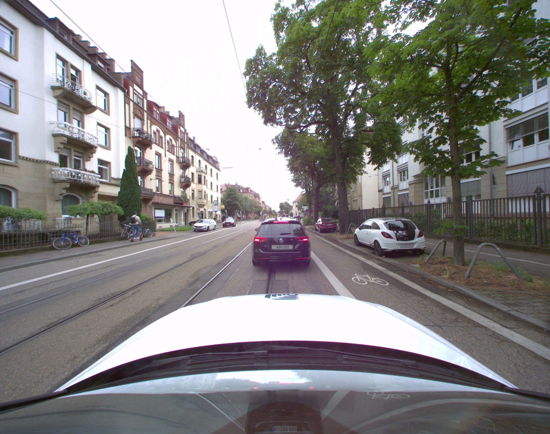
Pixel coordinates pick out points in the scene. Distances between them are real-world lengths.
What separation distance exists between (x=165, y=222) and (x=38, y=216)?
26658mm

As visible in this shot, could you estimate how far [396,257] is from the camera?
765 centimetres

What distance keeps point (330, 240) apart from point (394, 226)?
584 centimetres

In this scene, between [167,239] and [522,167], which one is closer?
[522,167]

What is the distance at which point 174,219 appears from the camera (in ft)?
111

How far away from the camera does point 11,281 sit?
541cm

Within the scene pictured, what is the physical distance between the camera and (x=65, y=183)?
15.6m

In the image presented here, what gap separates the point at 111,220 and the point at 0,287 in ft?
67.5

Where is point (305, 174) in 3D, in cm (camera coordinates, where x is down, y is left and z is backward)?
(-566, -371, -2872)

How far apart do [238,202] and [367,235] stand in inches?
2832

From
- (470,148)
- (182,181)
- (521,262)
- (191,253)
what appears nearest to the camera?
(470,148)

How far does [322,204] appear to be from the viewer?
39.6m

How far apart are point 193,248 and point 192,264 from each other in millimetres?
4232

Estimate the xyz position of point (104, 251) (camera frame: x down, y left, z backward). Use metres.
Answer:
(1.82, 8.91, -10.48)

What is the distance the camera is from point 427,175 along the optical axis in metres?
5.84

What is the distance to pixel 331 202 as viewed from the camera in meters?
41.2

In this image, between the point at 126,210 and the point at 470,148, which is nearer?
the point at 470,148

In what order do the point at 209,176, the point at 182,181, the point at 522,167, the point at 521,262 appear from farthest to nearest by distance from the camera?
1. the point at 209,176
2. the point at 182,181
3. the point at 522,167
4. the point at 521,262

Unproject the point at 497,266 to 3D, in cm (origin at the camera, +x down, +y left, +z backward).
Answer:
(122, -532, -501)

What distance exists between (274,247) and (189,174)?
39190 mm

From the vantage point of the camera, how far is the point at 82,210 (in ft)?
43.7

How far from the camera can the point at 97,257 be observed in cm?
882

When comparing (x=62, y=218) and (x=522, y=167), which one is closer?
(x=522, y=167)
